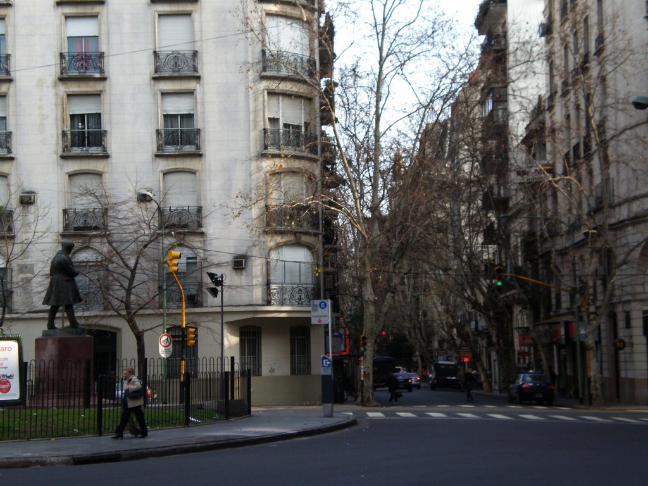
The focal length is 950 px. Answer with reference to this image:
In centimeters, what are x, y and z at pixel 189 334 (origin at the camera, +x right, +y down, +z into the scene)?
(-496, 337, 3503)

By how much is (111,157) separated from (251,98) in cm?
671

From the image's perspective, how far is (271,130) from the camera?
42.1 metres

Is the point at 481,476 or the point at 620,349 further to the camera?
the point at 620,349

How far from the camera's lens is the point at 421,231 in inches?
1656

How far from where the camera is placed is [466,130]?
42094 millimetres

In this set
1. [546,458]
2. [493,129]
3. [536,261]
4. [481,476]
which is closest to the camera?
[481,476]

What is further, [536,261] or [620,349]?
[536,261]

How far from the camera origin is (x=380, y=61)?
39.3 m

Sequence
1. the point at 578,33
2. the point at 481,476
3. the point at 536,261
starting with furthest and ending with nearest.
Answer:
the point at 536,261 > the point at 578,33 > the point at 481,476

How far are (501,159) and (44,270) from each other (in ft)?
73.1

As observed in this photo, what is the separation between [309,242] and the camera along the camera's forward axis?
4253cm

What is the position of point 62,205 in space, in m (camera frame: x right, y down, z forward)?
(-11.46, -1.62, 41.62)

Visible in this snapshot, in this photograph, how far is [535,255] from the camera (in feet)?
194

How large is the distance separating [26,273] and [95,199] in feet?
14.2

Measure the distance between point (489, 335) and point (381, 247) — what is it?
30.9 metres

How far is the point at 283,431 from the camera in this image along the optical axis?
20.6 m

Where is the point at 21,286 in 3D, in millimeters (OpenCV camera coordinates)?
(-12905, 1851, 40594)

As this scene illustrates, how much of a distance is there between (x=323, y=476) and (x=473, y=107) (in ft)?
97.5

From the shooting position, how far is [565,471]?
13.3 m

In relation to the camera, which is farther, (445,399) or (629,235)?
(445,399)

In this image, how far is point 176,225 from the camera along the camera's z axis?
1636 inches

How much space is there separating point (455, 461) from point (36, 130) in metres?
32.0
